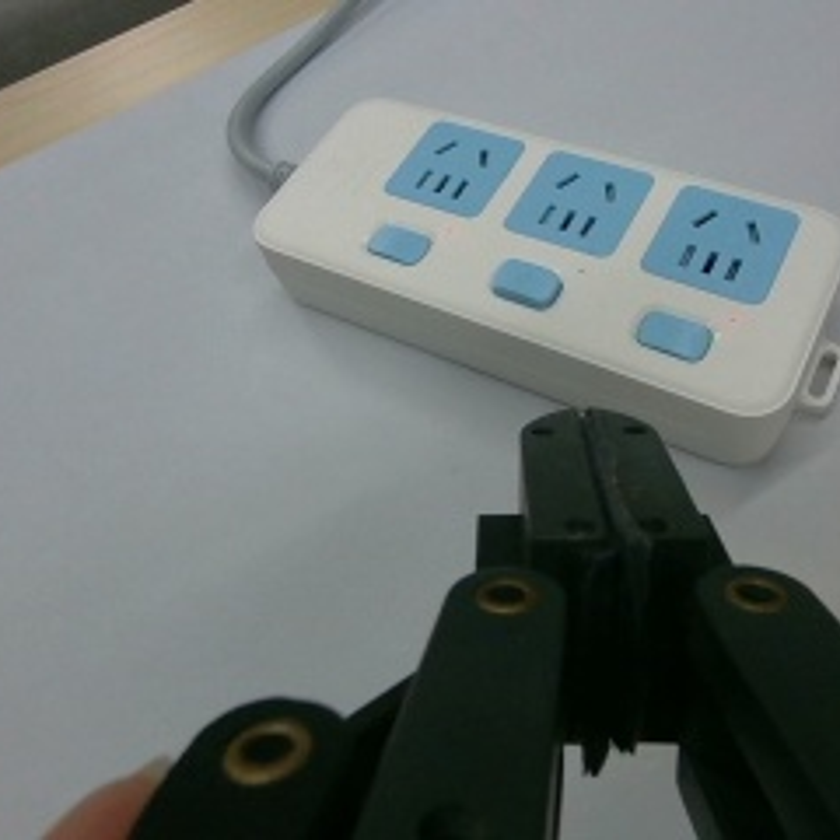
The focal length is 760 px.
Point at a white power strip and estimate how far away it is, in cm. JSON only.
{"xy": [607, 278], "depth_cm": 20.2}
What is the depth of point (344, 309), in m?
0.236
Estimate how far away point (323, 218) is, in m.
0.227
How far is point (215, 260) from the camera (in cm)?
26.5
